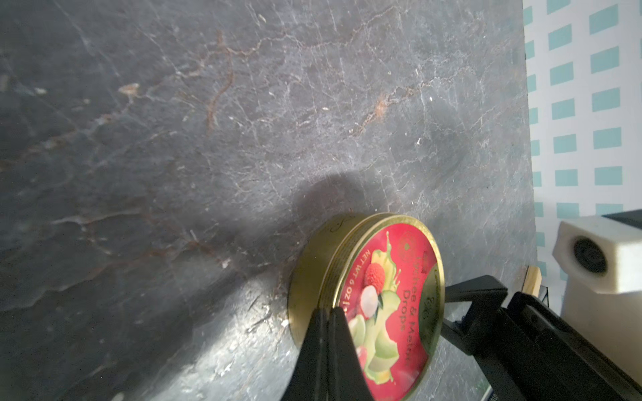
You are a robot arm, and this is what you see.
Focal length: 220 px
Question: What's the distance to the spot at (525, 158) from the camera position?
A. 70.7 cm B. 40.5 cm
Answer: B

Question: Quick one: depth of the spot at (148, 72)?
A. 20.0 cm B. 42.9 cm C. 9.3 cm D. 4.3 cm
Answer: C

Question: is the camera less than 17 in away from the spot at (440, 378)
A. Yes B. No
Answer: A

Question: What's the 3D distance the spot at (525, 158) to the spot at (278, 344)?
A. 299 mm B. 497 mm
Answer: B

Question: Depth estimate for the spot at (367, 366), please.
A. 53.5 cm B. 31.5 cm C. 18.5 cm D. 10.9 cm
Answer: D

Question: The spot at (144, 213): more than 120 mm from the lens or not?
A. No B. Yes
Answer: A

